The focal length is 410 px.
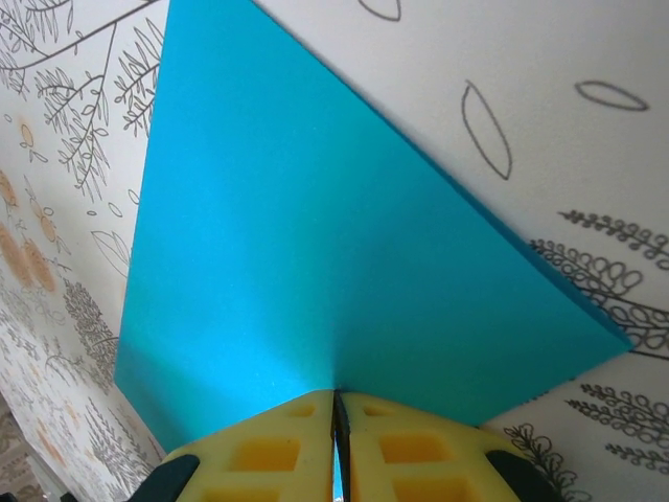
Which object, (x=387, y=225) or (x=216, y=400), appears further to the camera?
(x=216, y=400)

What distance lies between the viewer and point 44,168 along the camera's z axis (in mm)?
150

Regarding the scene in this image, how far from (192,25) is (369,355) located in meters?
0.07

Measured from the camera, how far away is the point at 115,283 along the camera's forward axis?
149 millimetres

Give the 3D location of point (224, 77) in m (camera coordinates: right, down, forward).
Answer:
(-0.022, -0.033, 0.078)

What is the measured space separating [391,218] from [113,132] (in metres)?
0.09

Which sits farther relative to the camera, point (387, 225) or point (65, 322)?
point (65, 322)

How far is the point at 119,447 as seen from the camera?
23.9 cm

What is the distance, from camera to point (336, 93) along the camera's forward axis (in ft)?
0.21

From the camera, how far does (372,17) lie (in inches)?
2.22

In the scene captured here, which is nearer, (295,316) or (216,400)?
(295,316)

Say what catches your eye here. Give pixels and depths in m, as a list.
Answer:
- sheet [314, 261]: 0.082 m

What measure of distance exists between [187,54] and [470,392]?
3.28 inches

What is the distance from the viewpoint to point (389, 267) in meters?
0.07

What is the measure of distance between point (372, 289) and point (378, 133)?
2.8 cm

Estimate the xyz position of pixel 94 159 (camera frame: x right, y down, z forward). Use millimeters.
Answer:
(-74, -28, 123)

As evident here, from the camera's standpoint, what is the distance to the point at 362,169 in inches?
2.61

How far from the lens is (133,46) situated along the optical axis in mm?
91
